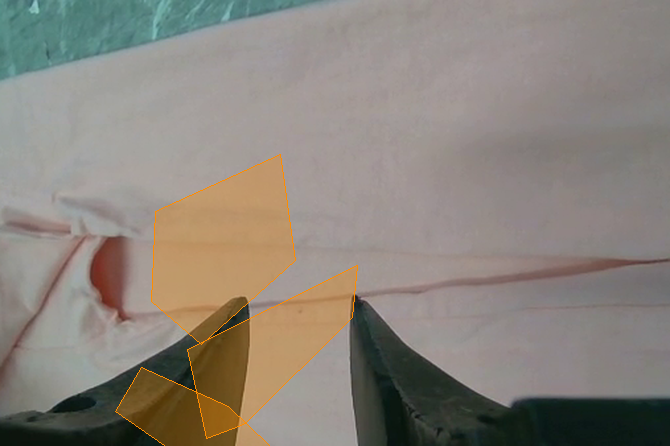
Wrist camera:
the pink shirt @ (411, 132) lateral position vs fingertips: right: 1.8 in
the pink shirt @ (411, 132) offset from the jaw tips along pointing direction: 4.2 in
